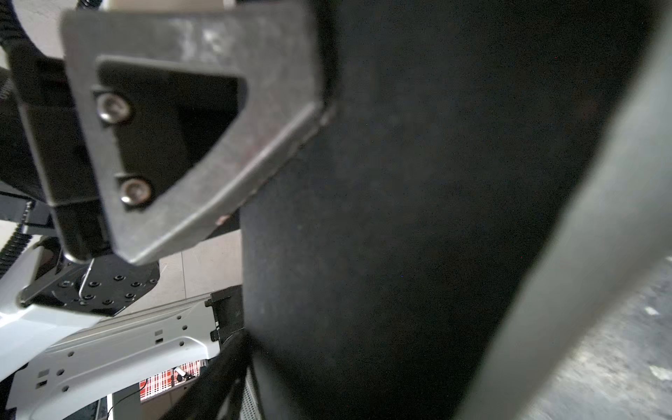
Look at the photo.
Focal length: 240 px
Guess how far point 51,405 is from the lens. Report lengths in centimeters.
Looks like 23.8 centimeters.
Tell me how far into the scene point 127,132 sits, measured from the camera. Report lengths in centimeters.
The depth is 6.3 centimeters.
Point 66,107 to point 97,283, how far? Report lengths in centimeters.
They're about 15.3 centimeters apart.
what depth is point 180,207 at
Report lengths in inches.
2.4 inches from the camera.
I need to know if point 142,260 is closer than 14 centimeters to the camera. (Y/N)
Y
